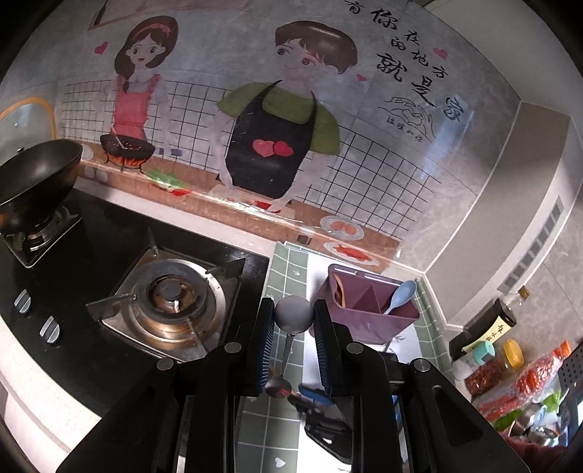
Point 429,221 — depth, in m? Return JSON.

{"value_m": 0.502}

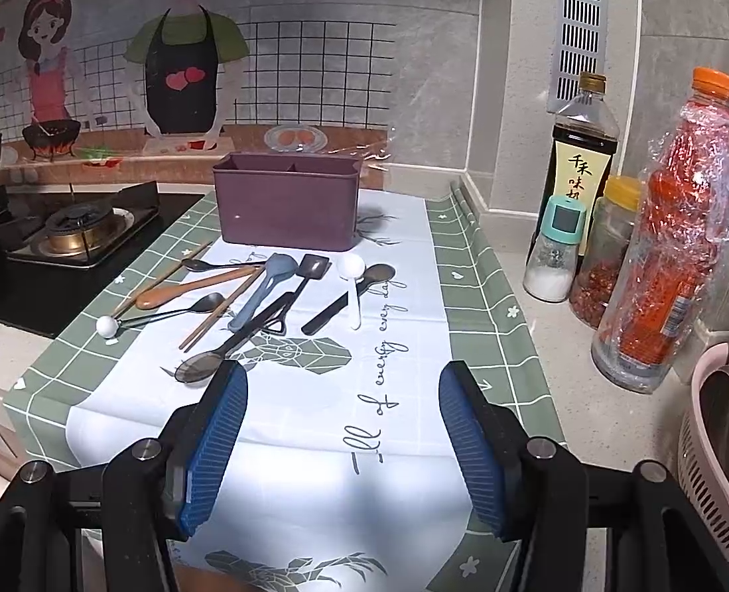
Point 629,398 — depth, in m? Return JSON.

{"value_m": 0.314}

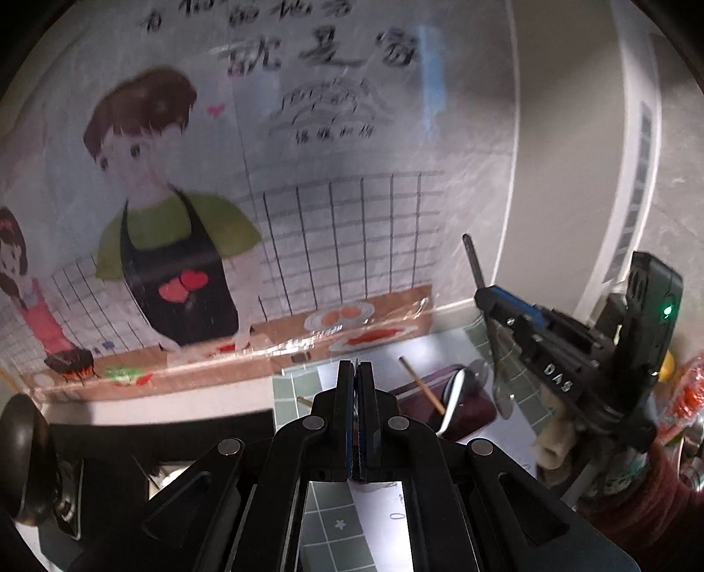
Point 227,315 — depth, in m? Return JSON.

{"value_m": 0.379}

